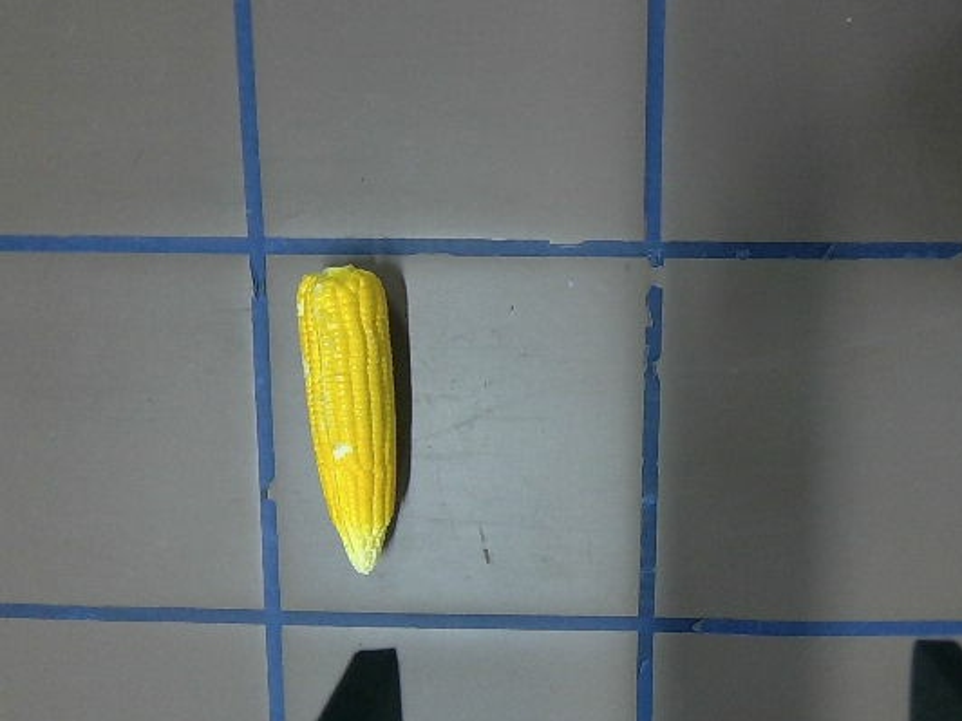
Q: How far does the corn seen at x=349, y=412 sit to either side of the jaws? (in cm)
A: left 14.6
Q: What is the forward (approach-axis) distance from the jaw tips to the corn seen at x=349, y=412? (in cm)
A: 31.8
